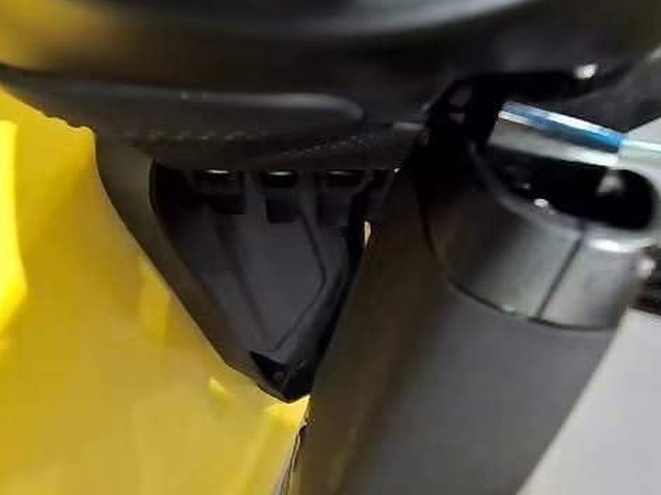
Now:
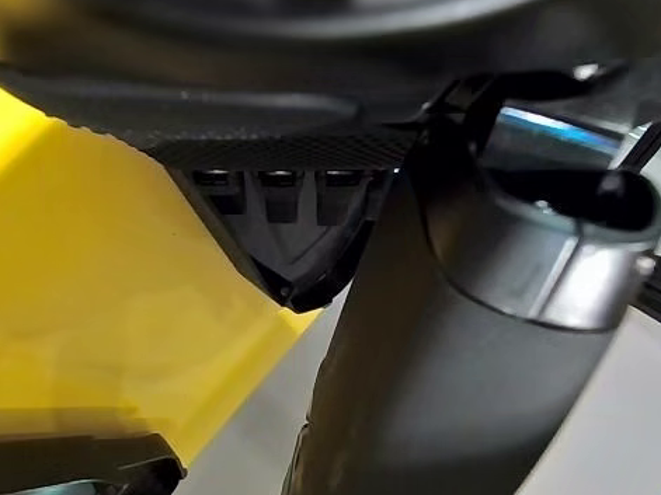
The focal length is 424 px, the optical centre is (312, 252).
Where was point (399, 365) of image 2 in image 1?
on the gripper
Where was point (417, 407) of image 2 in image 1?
on the gripper
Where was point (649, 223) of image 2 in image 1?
on the gripper
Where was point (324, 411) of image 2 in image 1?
on the gripper
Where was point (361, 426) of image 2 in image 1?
on the gripper
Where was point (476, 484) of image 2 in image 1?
on the gripper
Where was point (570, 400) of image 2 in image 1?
on the gripper
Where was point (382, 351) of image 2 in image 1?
on the gripper
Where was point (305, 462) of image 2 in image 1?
on the gripper
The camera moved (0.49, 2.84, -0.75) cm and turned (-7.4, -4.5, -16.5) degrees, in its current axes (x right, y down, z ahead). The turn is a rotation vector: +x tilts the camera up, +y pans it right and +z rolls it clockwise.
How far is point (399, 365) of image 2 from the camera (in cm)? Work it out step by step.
In image 1: it moves with the camera, so can't triangulate
Estimated depth ≈ 6.3 cm
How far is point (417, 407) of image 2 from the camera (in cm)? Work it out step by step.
In image 1: it moves with the camera, so can't triangulate
Estimated depth ≈ 6.3 cm
